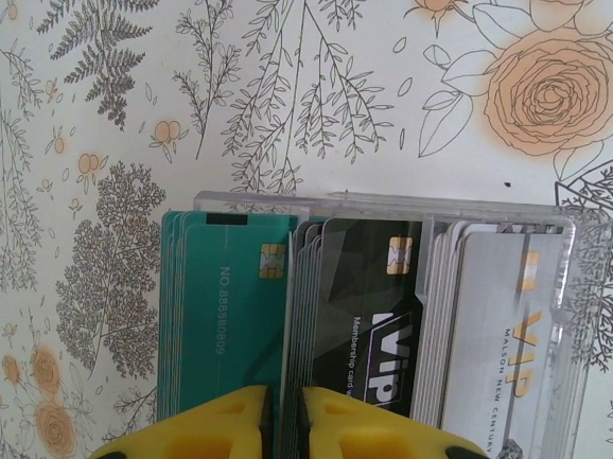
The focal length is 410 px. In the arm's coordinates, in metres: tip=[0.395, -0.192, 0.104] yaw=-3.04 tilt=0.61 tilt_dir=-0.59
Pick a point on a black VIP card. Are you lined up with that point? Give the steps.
Black VIP card: pixel (366, 338)
Going straight down, the gripper lands at: (323, 374)
Offset right in the image ≈ 0.010 m
Offset up in the image ≈ 0.009 m
Image right, in the arm's axes = (cos(yaw), sin(yaw)) = (cos(-3.04), sin(-3.04)) = (-0.995, -0.101)
Image up, in the arm's axes = (-sin(yaw), cos(yaw)) = (0.101, -0.995)
Move = offset right * image right + offset up * image up = 0.010 * (-0.995, -0.101) + 0.009 * (0.101, -0.995) = (-0.009, -0.010) m
New position = tip + move = (0.395, -0.192) + (-0.009, -0.010) = (0.386, -0.202) m
Distance to move = sqrt((-0.009)^2 + (-0.010)^2) = 0.013 m
Lined up (within 0.02 m)? 0.013 < 0.02, so yes
